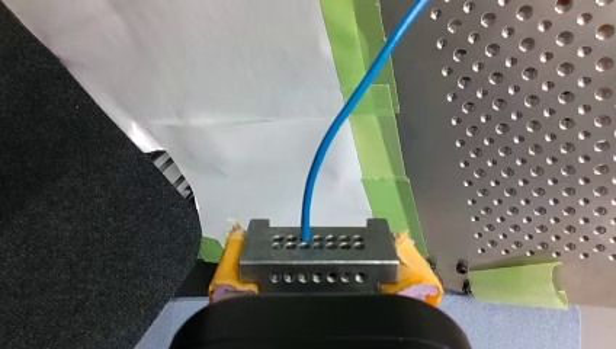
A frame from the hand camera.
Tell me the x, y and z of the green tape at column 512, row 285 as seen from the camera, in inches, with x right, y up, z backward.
[7.3, -3.5, -15.8]
